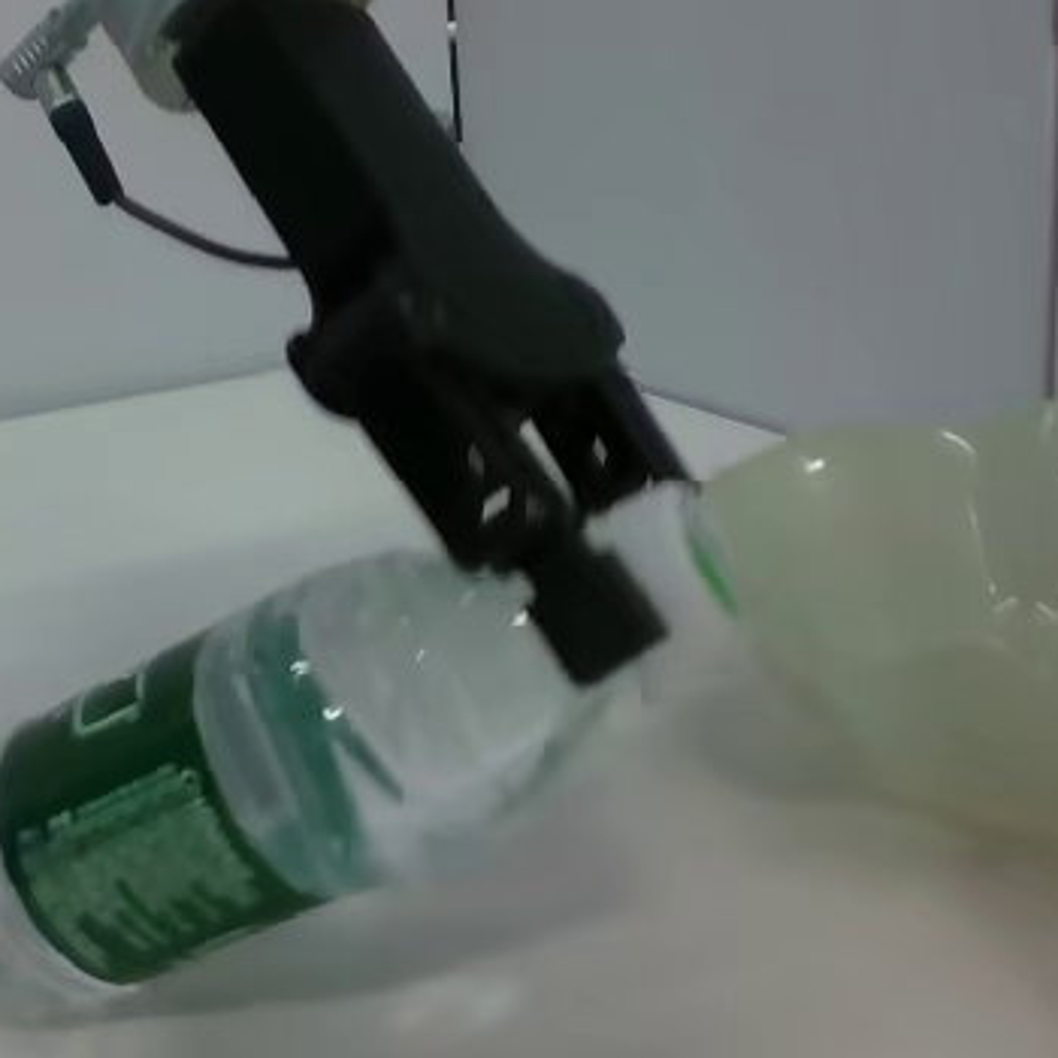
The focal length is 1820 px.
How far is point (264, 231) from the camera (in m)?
0.940
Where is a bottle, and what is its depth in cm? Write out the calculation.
Pixel: (346, 733)
Opposite edges: (200, 636), (324, 902)
Size in the image = √((324 - 200)² + (902 - 636)²) = 293 px
Physical size ≈ 5.6 cm
Depth = focal length × physical size / size in the image = 1820 × 5.6 / 293 = 34.8 cm
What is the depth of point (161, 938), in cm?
36.8
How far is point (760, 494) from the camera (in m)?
0.538
